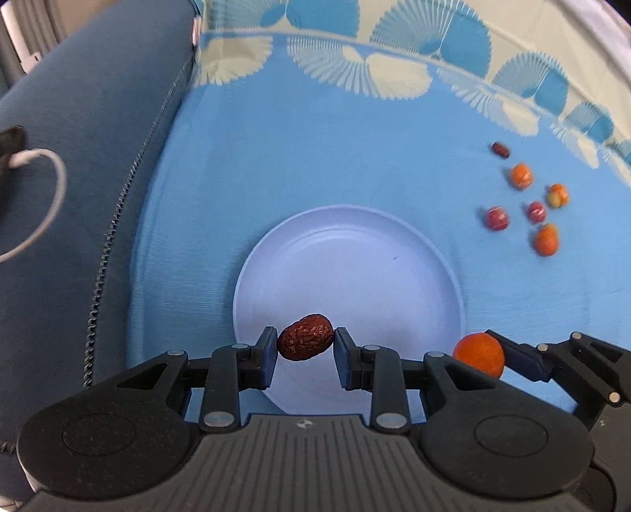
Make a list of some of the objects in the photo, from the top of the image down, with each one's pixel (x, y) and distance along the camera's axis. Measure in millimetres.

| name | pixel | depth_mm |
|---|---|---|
| red grape | [536, 211] | 320 |
| red grape | [497, 219] | 303 |
| light blue plate | [375, 276] | 268 |

